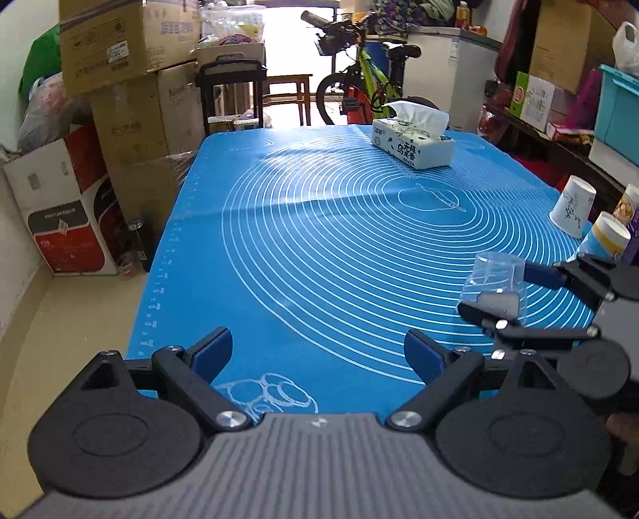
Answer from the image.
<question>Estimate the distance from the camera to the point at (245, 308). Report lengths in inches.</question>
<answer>9.5</answer>
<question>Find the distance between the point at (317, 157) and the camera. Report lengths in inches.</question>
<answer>18.9</answer>
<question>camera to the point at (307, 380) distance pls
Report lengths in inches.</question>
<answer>7.6</answer>
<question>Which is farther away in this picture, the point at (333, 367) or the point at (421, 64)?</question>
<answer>point at (421, 64)</answer>
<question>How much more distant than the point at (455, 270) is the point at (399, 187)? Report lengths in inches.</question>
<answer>5.0</answer>
